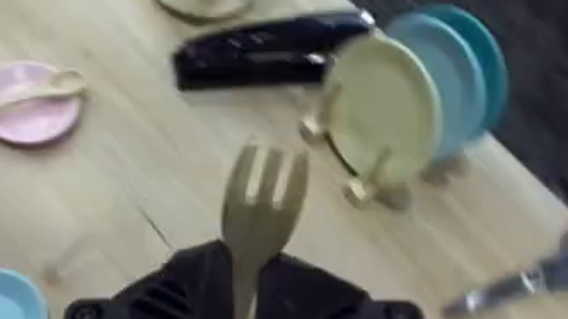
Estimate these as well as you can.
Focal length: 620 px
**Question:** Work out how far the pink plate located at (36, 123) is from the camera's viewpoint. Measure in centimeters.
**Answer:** 49.6

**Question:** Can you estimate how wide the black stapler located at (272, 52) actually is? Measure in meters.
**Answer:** 0.058

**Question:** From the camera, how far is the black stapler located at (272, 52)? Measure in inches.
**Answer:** 21.0

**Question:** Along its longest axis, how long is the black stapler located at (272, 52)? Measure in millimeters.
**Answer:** 144

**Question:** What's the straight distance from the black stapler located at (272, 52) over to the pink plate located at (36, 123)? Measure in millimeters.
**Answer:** 204

